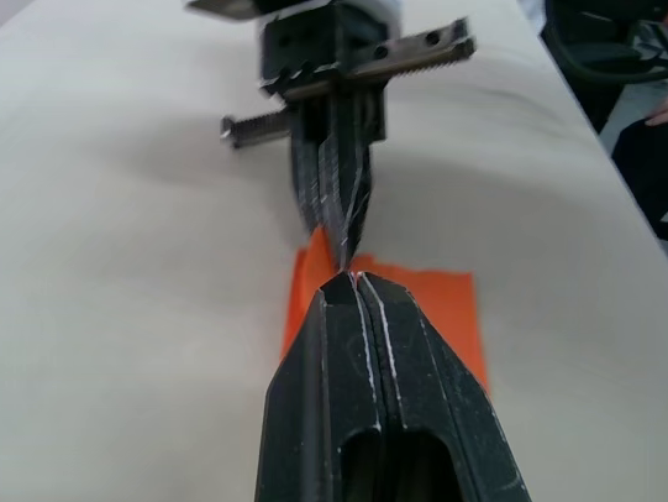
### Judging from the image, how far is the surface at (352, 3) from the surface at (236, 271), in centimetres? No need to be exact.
11 cm

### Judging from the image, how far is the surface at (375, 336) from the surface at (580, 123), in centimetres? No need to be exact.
30 cm

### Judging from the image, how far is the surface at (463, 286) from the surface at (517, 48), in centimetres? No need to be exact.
27 cm

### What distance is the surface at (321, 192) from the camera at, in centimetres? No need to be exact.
20 cm

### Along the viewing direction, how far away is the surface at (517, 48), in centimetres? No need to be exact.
39 cm

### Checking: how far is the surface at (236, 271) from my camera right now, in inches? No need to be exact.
8 in

